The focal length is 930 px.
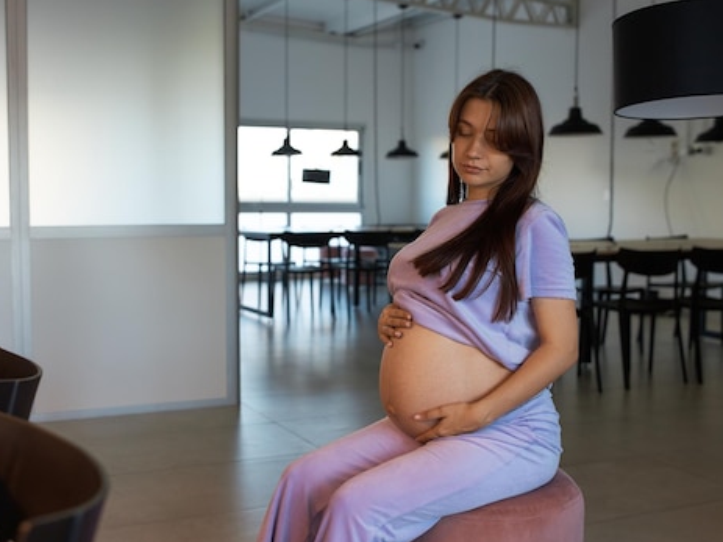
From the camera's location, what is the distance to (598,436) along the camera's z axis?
4458mm

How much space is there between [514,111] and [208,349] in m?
3.40

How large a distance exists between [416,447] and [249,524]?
4.57 ft

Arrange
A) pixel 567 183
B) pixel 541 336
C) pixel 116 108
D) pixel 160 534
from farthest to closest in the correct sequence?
pixel 567 183, pixel 116 108, pixel 160 534, pixel 541 336

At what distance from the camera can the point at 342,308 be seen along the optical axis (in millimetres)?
10254

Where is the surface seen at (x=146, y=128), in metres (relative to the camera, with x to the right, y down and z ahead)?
(-1.12, -0.74, 4.80)

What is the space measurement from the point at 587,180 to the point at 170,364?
7.57 meters

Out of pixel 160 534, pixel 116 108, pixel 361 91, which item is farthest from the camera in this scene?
pixel 361 91

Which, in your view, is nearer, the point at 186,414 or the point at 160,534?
the point at 160,534

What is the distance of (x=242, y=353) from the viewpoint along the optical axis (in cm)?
699

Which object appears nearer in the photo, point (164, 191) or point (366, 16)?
point (164, 191)

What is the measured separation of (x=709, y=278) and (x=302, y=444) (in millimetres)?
6651

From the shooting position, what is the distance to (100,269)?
4739 millimetres

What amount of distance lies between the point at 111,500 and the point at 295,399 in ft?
6.44

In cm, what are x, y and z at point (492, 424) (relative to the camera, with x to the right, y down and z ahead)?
(27, 31, 190)

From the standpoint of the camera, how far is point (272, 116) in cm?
1374

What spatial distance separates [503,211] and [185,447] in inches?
106

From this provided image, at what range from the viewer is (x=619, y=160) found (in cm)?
1079

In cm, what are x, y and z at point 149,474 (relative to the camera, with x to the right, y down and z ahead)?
(-87, 83, 378)

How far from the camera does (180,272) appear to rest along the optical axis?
16.2 feet

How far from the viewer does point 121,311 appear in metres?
4.81

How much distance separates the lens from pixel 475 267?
6.20 ft
